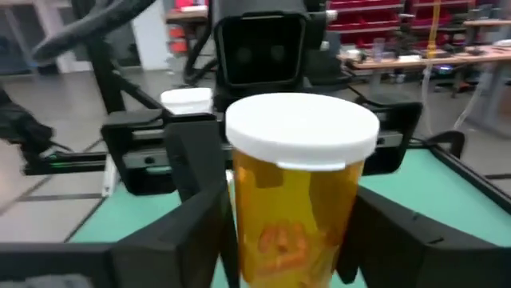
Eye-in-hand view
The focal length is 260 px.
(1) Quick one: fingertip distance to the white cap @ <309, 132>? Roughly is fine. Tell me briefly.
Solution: 4 centimeters.
